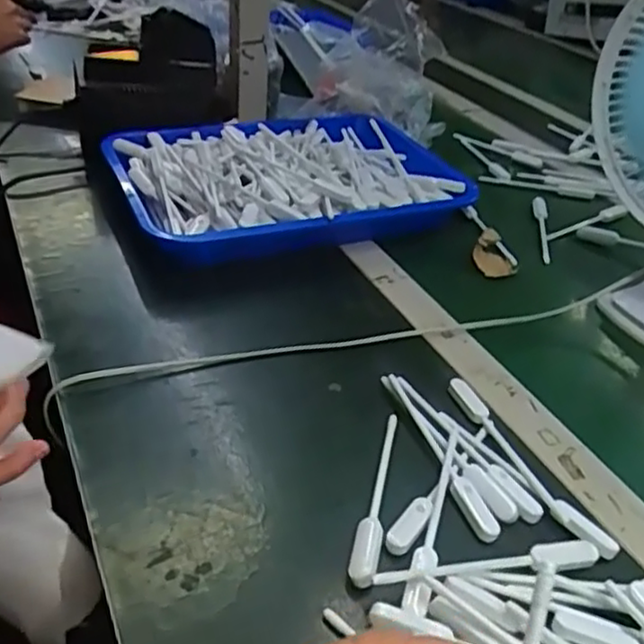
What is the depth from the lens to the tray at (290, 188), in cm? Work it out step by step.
Opposite edges: (132, 214), (476, 186)
True span parallel to the image plane: about 38.3 cm
Apparent span = sqrt((476 - 132)^2 + (214 - 186)^2) = 345 px
Focal length: about 680 px
Depth = focal length * true span / apparent span = 680 * 38.3 / 345 = 75.5 cm
